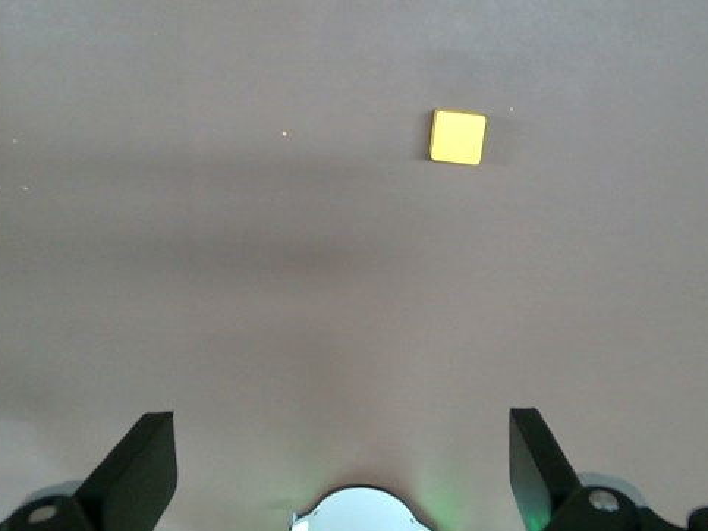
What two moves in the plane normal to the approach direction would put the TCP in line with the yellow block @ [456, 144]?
right 9.2 cm; up 8.1 cm
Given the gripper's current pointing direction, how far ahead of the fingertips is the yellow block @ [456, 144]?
approx. 42.3 cm
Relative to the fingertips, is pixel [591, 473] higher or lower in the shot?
lower
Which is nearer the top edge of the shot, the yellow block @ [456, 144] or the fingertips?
the yellow block @ [456, 144]
